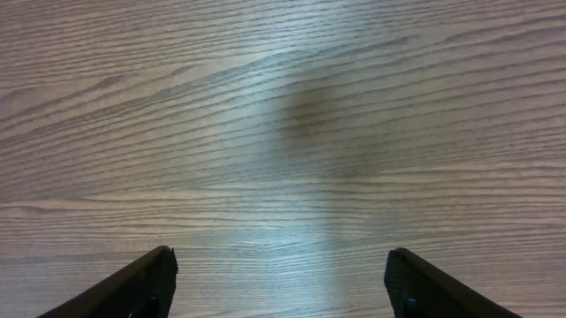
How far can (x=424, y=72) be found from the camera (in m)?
0.25

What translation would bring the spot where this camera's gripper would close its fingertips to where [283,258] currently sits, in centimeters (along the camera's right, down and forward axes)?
(0.4, 7.6, 22.0)

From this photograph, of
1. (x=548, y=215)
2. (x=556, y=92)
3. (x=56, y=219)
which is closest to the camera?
(x=556, y=92)

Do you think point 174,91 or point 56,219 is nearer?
point 174,91

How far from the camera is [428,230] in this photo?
11.41 inches

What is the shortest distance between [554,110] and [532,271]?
16.8 cm

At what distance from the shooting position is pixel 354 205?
289 millimetres

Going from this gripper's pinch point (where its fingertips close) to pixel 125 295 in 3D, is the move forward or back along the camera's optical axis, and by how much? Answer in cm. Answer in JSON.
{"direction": "back", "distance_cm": 2.9}

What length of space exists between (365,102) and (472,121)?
0.10 metres

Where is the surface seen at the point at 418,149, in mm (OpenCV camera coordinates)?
(129, -8, 267)

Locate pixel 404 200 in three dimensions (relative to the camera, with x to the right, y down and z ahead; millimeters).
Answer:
(123, 43, 283)

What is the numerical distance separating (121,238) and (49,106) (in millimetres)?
157

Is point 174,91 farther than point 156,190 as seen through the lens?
No

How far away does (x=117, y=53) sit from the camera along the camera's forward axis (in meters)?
0.26

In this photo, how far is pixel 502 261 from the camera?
29.4 cm

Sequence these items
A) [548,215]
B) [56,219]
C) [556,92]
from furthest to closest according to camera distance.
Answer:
[56,219]
[548,215]
[556,92]

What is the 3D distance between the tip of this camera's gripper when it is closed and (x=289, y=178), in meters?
0.19

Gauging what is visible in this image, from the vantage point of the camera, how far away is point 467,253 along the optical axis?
294 millimetres

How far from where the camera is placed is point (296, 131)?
0.890 ft

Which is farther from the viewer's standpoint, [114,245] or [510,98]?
[114,245]

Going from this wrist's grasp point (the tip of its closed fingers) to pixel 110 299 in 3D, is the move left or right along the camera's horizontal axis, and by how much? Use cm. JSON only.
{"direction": "left", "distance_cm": 3.6}

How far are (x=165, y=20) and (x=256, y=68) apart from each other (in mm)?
89

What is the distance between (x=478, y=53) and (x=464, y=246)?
0.19m

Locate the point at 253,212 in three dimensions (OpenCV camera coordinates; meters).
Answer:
(-0.028, 0.057, 0.301)

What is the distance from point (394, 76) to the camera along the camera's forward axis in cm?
24.9

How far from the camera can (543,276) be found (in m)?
0.29

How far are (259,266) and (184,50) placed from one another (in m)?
0.24
